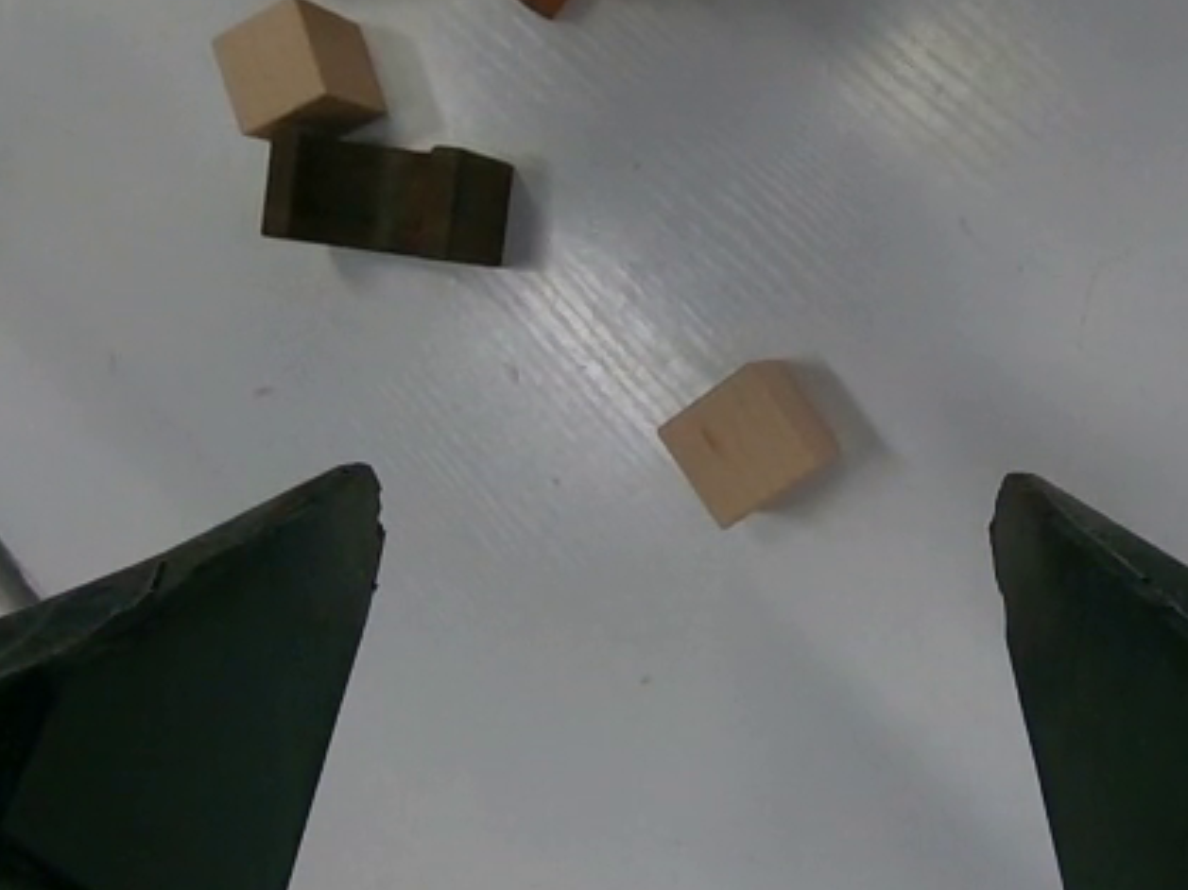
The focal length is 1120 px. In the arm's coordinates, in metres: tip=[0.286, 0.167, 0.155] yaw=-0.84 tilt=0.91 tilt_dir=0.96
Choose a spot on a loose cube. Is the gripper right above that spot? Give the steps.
Loose cube: at (752, 443)
Spot straight below the gripper: (867, 430)
Error right in the picture ≈ -0.023 m
Error up in the picture ≈ -0.001 m
Picture right, in the arm's axes = (cos(yaw), sin(yaw)) = (cos(-0.84), sin(-0.84)) = (0.667, -0.745)
Picture up, in the arm's axes = (-sin(yaw), cos(yaw)) = (0.745, 0.667)
Move = error right × picture right + error up × picture up = -0.023 × (0.667, -0.745) + (-0.001) × (0.745, 0.667) = (-0.016, 0.016) m
New position = tip + move = (0.286, 0.167) + (-0.016, 0.016) = (0.270, 0.183) m
Length of the move = √((-0.016)² + 0.016²) = 0.023 m
Lined up (within 0.02 m)? 0.023 ≥ 0.02, so no
